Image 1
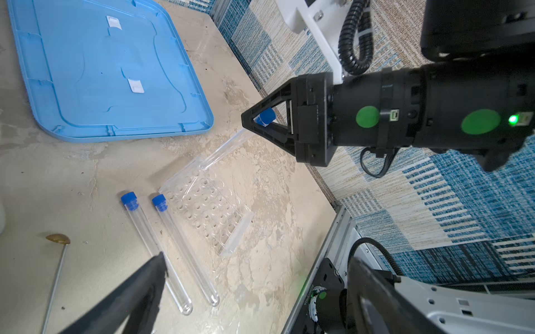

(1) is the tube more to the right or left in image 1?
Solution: Left.
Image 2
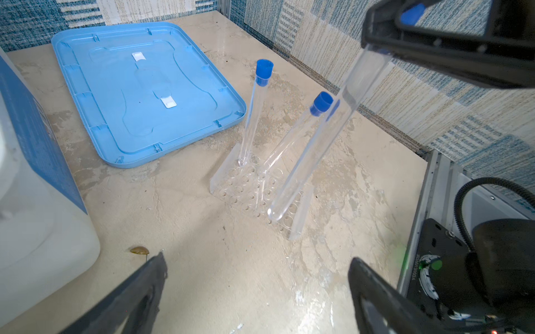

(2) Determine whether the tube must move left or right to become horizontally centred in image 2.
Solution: Left.
